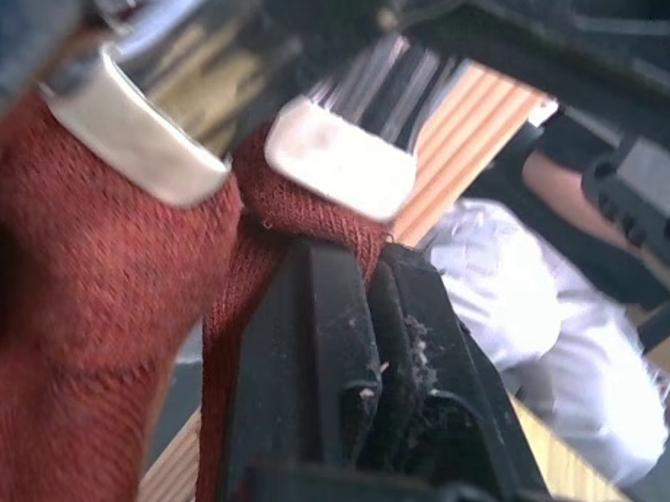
Pixel (111, 383) appears at a camera distance of 66 mm.
Seen from the camera, the rust-red soft fabric sock at (35, 351) lies at a depth of 69 mm.
The distance of the rust-red soft fabric sock at (35, 351) from pixel (565, 379) is about 949 mm.
The camera sees pixel (95, 175) at a depth of 59 mm.
